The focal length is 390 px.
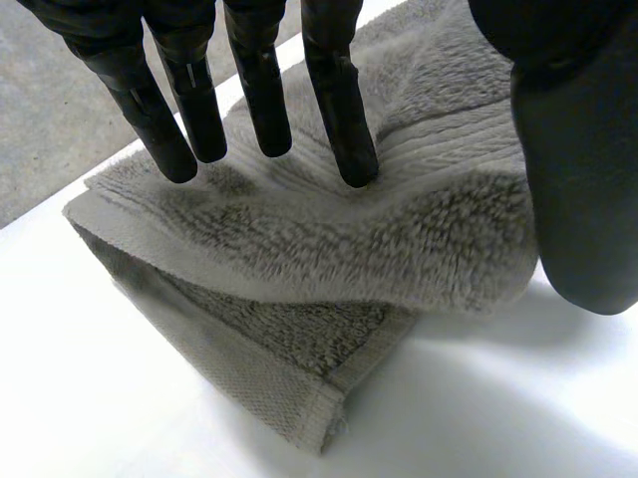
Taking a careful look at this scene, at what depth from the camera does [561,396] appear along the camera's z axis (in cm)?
16.8

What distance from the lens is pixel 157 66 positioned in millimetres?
590

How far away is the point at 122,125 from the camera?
1.912 ft

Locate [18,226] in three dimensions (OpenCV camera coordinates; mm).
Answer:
(-377, -20, 485)

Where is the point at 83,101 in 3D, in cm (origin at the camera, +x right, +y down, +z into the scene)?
(-33.3, -19.9, 54.6)

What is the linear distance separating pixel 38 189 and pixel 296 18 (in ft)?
1.70

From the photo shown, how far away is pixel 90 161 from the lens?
0.57 m

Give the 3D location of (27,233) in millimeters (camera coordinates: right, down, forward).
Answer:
(-345, -10, 457)

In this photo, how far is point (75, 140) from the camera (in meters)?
0.55

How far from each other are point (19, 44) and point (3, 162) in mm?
152

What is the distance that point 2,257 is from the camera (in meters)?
0.42

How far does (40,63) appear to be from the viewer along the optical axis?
0.51m

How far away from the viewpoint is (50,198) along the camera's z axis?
1.743 feet

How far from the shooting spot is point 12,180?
0.52 m
